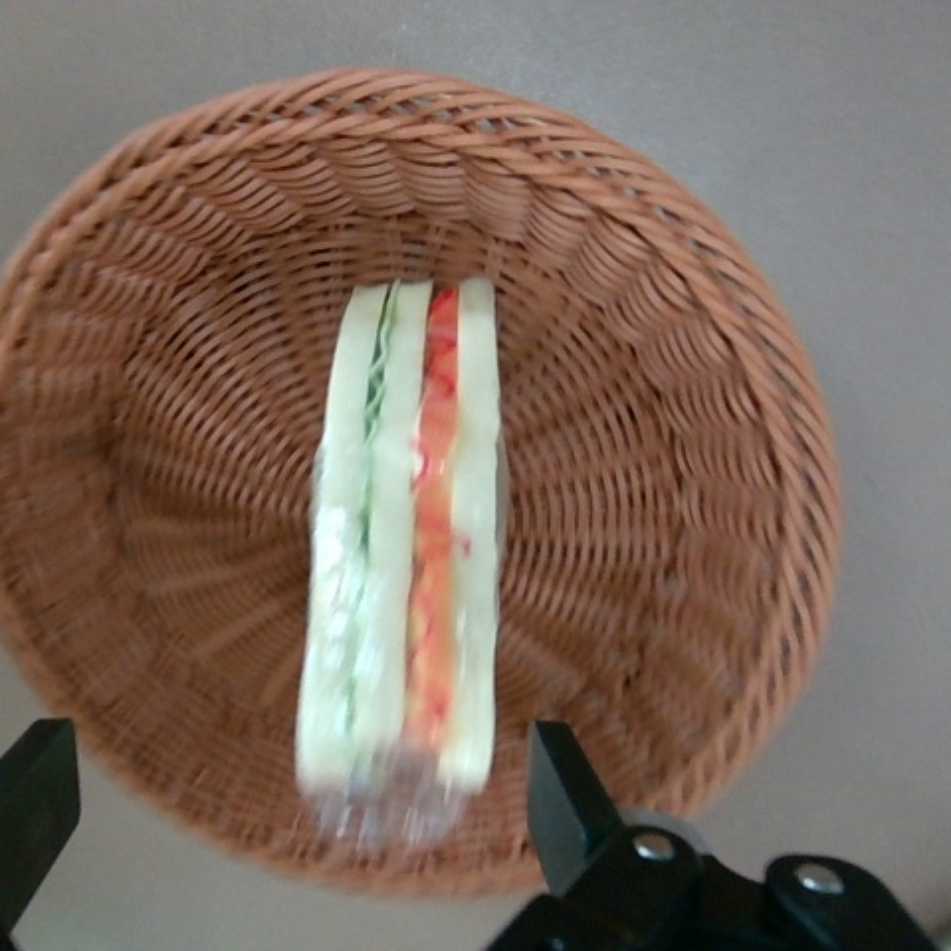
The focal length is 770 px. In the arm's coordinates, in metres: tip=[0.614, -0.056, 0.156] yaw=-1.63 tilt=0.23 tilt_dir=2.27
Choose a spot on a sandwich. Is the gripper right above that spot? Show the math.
Sandwich: at (401, 535)
Spot straight below the gripper: (342, 641)
Error right in the picture ~ 0.013 m
Error up in the picture ~ 0.024 m
Picture right, in the arm's axes = (cos(yaw), sin(yaw)) = (cos(-1.63), sin(-1.63)) = (-0.059, -0.998)
Picture up, in the arm's axes = (-sin(yaw), cos(yaw)) = (0.998, -0.059)
Move = error right * picture right + error up * picture up = 0.013 * (-0.059, -0.998) + 0.024 * (0.998, -0.059) = (0.023, -0.014) m
Goal = tip + move = (0.614, -0.056) + (0.023, -0.014) = (0.637, -0.070) m
Distance to move = sqrt(0.023**2 + (-0.014)**2) = 0.027 m
Lined up (within 0.02 m)? 0.027 >= 0.02, so no
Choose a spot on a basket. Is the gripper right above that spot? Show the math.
Basket: at (123, 397)
Spot straight below the gripper: (342, 641)
Error right in the picture ~ -0.106 m
Error up in the picture ~ 0.040 m
Picture right, in the arm's axes = (cos(yaw), sin(yaw)) = (cos(-1.63), sin(-1.63)) = (-0.059, -0.998)
Picture up, in the arm's axes = (-sin(yaw), cos(yaw)) = (0.998, -0.059)
Move = error right * picture right + error up * picture up = -0.106 * (-0.059, -0.998) + 0.040 * (0.998, -0.059) = (0.046, 0.103) m
Goal = tip + move = (0.614, -0.056) + (0.046, 0.103) = (0.660, 0.047) m
Distance to move = sqrt(0.046**2 + 0.103**2) = 0.113 m
Lined up (within 0.02 m)? 0.113 >= 0.02, so no
